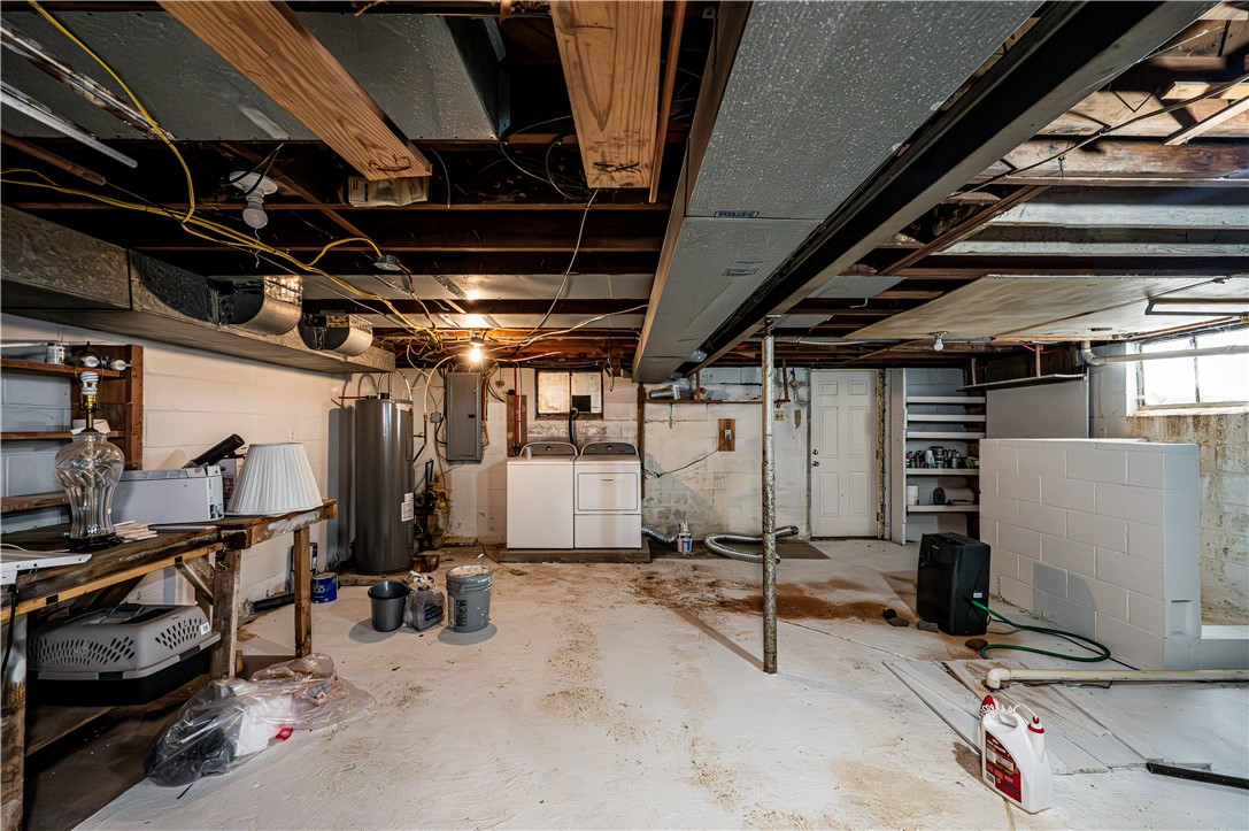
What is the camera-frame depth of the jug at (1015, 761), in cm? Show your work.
Edge pixels: (1018, 705), (1026, 812)
Actual size across the line of sight ≈ 40.4 cm
Size in the image = sqrt((1026 - 1018)^2 + (812 - 705)^2) = 107 px
Focal length ≈ 490 px
Distance from the camera = focal length * actual size / size in the image = 490 * 40.4 / 107 = 185.0 cm
